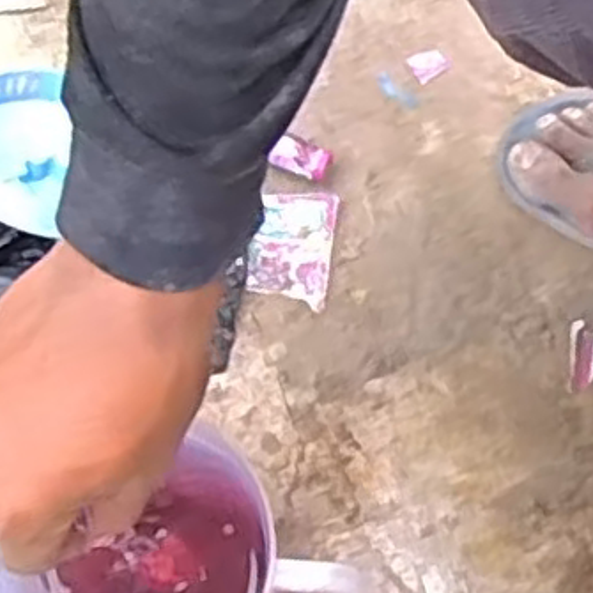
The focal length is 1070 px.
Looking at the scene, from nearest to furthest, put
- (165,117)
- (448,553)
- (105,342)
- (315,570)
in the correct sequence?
(165,117) → (105,342) → (315,570) → (448,553)

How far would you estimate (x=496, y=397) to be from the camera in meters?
0.607

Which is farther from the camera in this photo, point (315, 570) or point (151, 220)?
point (315, 570)

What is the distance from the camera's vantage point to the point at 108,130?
1.056 feet

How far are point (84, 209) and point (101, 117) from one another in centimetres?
4.0

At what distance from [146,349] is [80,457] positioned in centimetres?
4.0

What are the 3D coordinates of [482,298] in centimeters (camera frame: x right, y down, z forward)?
(11.0, 0.1, 62.9)

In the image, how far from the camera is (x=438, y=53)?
702mm

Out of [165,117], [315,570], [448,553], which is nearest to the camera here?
[165,117]

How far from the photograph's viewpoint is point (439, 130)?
2.241ft

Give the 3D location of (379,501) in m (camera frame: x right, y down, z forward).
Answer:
(0.045, 0.110, 0.578)

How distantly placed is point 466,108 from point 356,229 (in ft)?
0.389

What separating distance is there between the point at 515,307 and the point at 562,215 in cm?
6.3

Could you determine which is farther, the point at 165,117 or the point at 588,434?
the point at 588,434

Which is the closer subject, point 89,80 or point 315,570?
point 89,80

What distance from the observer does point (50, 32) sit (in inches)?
28.69

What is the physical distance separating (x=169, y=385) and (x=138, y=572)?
0.132 m

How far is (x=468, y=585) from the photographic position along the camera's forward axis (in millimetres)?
559

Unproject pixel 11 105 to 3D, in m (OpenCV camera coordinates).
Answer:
(-0.166, -0.112, 0.639)

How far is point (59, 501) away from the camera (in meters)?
0.357

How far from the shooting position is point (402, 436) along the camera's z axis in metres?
0.593

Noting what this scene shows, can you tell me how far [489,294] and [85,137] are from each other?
0.350 m

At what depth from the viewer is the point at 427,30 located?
717mm
